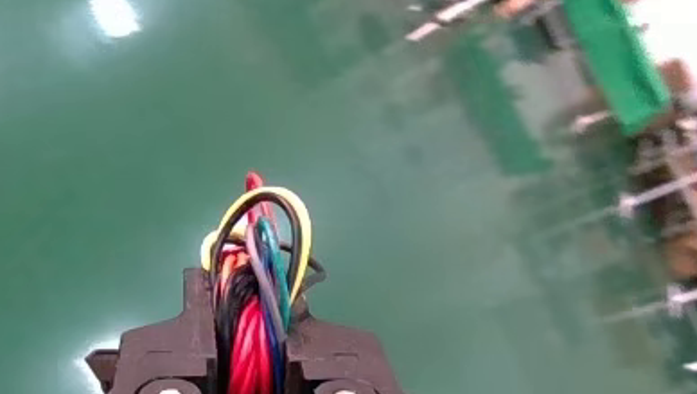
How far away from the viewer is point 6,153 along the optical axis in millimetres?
1626

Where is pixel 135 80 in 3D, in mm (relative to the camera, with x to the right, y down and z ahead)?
(-582, -320, 2123)

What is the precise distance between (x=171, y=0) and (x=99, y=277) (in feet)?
3.476

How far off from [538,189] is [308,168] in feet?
8.472

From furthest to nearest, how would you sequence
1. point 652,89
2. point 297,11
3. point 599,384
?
point 652,89
point 599,384
point 297,11

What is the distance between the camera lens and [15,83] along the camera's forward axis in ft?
5.704

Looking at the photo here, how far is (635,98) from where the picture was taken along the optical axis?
19.669ft

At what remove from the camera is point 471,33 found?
200.03 inches

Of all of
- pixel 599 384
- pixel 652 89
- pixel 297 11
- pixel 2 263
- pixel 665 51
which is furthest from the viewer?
pixel 665 51

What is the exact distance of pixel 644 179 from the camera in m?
7.214

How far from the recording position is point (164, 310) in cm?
186.3

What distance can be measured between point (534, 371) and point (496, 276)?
47.9 centimetres

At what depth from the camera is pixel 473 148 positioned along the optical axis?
14.178ft

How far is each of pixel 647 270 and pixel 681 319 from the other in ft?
2.248

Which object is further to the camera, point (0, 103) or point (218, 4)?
point (218, 4)

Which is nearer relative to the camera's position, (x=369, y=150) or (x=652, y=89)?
(x=369, y=150)

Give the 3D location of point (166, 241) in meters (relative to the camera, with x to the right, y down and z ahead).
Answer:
(-0.466, 0.113, 1.964)

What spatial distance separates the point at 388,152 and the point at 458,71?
4.557ft

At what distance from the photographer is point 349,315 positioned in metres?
2.611

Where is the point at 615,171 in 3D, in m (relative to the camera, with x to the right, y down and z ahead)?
(2.189, -0.178, 7.242)

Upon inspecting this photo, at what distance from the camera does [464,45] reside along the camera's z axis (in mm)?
4899

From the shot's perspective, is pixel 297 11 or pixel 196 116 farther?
pixel 297 11

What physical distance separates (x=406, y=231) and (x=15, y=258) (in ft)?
6.305
